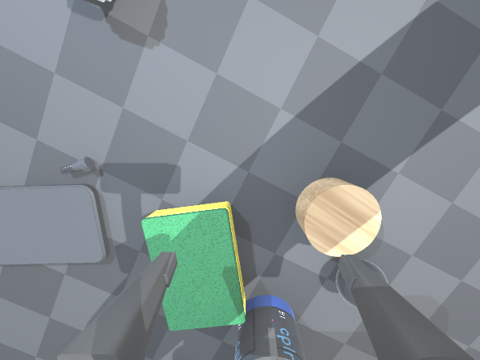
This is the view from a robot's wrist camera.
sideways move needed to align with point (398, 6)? Right: 0.103 metres
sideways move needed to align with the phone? Left: 0.183 metres
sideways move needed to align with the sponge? Left: 0.045 metres
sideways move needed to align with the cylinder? Right: 0.060 metres
